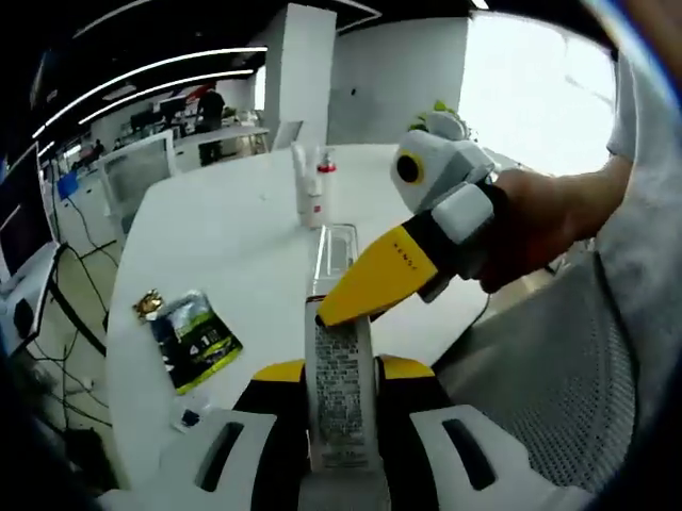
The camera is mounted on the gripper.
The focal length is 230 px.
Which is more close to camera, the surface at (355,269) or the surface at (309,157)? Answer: The surface at (355,269) is nearer the lens.
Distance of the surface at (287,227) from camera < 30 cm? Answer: No.
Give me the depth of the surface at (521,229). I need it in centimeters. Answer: Estimated at 12.2 cm.
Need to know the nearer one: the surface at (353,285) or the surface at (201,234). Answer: The surface at (353,285) is nearer the lens.
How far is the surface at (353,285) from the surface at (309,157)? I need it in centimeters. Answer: Straight line: 38.7 cm.
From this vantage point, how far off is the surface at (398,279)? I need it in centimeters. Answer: Depth: 8.2 cm.
